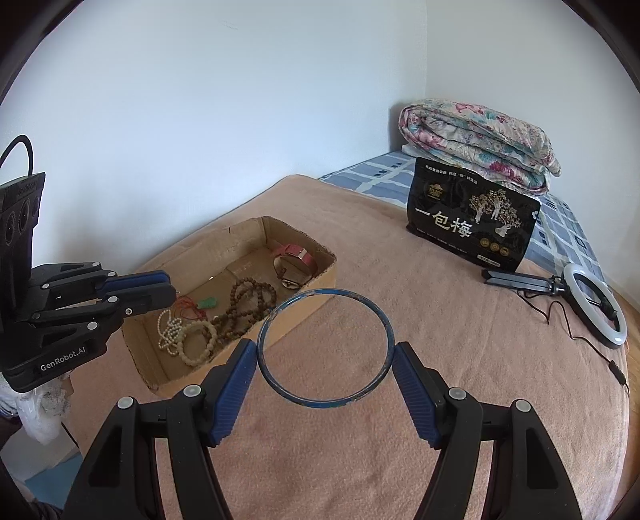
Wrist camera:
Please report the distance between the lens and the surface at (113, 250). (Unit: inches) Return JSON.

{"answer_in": 13.1}

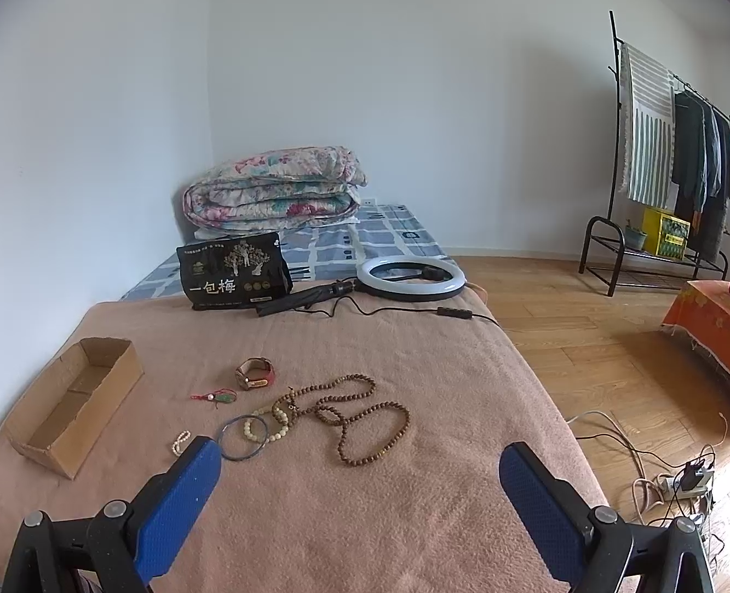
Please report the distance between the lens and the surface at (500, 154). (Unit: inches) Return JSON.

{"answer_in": 66.2}

